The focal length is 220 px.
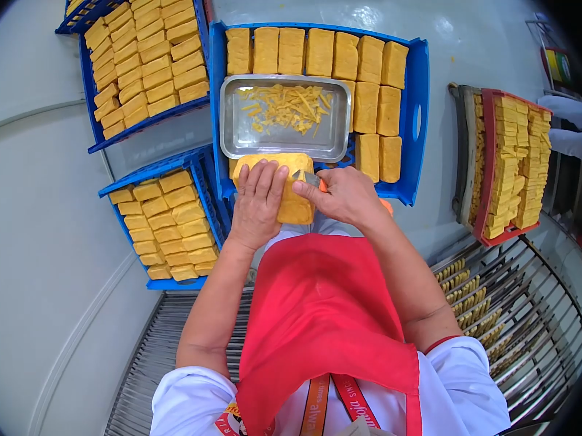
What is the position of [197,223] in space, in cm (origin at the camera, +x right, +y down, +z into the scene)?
(-35.5, 2.1, 80.0)

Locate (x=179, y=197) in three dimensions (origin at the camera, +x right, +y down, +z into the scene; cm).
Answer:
(-40.5, -7.9, 74.6)

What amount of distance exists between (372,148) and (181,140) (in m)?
0.85

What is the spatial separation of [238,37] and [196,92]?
1.043 ft

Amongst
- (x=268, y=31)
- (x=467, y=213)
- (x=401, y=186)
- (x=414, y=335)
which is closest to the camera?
(x=414, y=335)

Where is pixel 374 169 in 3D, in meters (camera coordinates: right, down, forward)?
(0.233, -0.136, 0.584)

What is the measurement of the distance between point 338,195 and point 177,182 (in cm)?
63.1

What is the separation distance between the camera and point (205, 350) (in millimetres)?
287

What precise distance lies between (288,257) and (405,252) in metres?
0.35

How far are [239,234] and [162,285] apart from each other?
31.89 inches

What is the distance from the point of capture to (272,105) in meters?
0.50

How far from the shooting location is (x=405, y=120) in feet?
1.83

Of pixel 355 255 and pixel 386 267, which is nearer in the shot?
pixel 386 267

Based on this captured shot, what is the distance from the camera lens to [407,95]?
52.3 cm

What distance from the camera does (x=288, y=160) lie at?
0.36 m

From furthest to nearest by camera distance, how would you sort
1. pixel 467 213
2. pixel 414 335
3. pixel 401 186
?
pixel 467 213 → pixel 401 186 → pixel 414 335

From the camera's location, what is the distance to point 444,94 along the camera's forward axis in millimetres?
790

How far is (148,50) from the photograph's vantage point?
0.54m

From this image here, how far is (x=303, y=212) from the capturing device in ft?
1.30

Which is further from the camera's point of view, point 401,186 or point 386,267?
point 401,186

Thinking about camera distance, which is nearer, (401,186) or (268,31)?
(268,31)

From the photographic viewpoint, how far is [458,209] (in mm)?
1009

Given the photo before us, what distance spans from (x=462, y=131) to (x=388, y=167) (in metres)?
0.73
